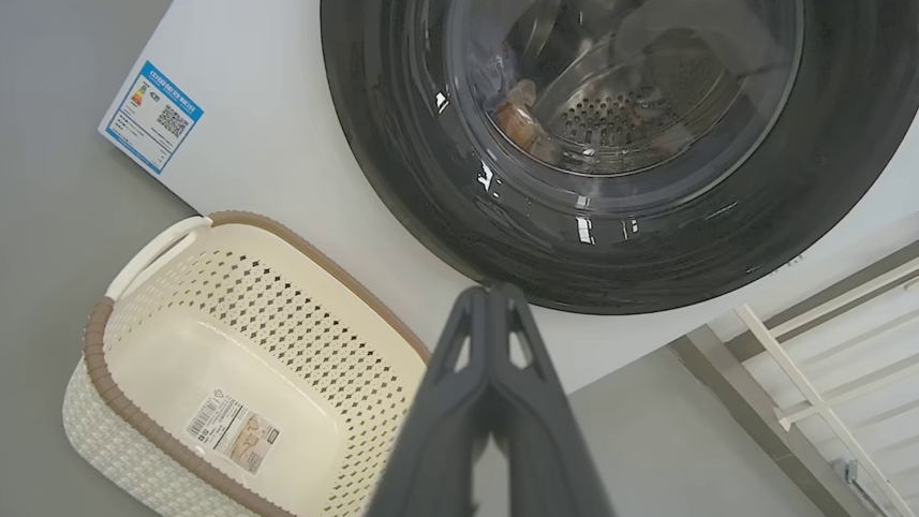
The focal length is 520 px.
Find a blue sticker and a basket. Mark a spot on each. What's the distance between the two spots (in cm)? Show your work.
Blue sticker: pixel (156, 119), depth ~ 48.2 cm
Basket: pixel (246, 377), depth ~ 49.6 cm
Gap across the image ~ 26.0 cm
Depth gap = 49.6 - 48.2 = 1.4 cm
Total distance = sqrt(gap across the image**2 + depth gap**2) = sqrt(26.0**2 + 1.4**2) = 26.0 cm
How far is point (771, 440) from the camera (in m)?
1.509
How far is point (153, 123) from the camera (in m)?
0.485
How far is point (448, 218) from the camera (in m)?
0.464
